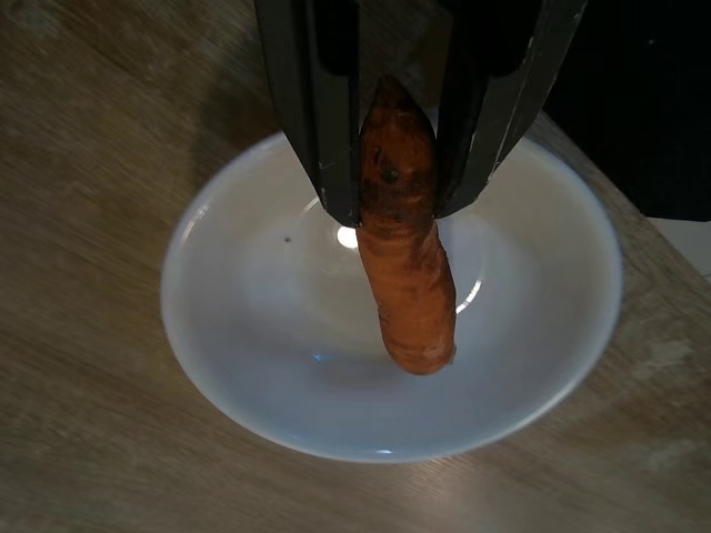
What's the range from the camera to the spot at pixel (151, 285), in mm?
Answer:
201 mm
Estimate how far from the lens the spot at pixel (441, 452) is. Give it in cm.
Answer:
19.8 cm
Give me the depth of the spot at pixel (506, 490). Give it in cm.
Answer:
30.7 cm
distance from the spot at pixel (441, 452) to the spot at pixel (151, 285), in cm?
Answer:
15.1 cm
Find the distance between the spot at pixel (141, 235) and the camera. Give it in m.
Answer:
0.186 m
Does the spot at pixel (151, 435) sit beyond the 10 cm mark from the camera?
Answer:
Yep
